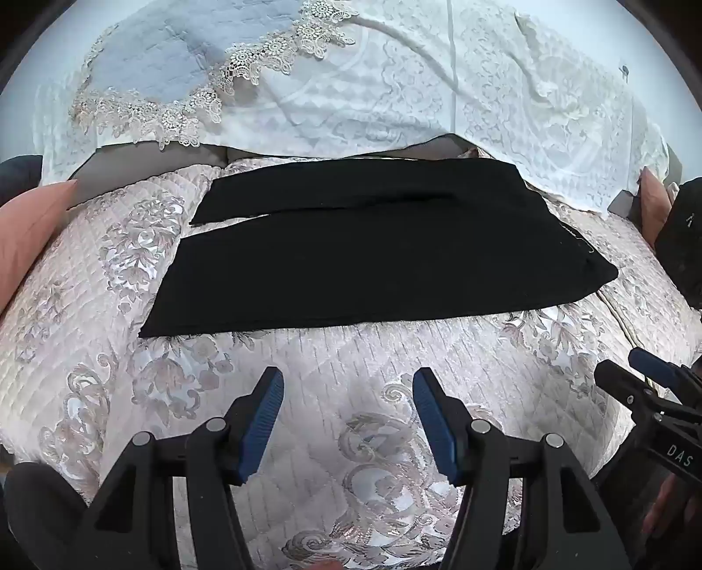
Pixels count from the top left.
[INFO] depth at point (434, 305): 220 mm
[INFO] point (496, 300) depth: 226 mm
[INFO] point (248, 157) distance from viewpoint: 484 mm
